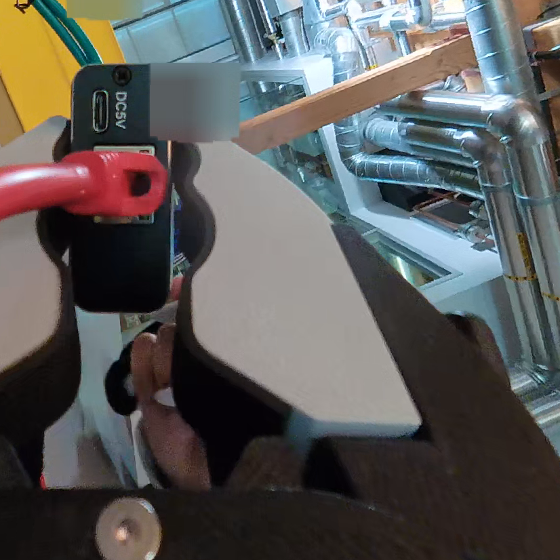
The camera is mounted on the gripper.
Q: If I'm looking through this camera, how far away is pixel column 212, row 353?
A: Around 0.075 m.
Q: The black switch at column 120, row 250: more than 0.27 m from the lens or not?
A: Nope.
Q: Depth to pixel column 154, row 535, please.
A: Around 0.056 m.
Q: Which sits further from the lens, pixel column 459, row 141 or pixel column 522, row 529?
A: Pixel column 459, row 141.
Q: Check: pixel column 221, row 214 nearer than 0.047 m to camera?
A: Nope.
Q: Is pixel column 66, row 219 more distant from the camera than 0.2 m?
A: Nope.
